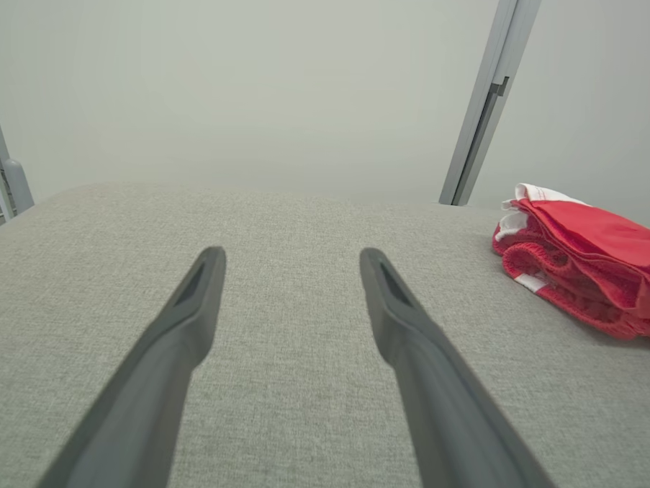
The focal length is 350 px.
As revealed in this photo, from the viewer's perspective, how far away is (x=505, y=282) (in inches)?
12.57

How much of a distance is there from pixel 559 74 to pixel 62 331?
826 millimetres

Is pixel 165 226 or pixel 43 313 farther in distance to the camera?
pixel 165 226

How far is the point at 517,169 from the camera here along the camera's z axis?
75.2cm

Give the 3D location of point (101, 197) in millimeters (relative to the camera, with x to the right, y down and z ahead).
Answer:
(-268, -56, 406)

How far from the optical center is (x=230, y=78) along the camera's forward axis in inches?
25.86

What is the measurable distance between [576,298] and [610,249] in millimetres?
47

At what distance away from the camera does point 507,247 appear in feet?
1.136

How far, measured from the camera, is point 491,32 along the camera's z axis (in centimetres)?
61.2

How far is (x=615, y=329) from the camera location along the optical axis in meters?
0.255

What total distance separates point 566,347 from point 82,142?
90.6cm

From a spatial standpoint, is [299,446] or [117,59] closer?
[299,446]

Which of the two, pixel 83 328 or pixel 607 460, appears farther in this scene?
pixel 83 328

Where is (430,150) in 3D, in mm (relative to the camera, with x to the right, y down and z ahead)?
(213, -192, 726)

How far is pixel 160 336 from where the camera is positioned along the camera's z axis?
0.071 metres

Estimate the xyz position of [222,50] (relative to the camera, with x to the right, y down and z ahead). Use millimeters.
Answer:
(-189, -360, 630)

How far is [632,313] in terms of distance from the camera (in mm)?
243

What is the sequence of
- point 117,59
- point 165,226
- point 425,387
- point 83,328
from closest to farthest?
point 425,387, point 83,328, point 165,226, point 117,59

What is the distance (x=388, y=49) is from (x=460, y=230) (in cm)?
40.4

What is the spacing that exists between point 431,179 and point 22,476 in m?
0.750

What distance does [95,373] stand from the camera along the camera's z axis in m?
0.204

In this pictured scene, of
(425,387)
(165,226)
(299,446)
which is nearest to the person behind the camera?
(425,387)

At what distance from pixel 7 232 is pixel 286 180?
0.509m
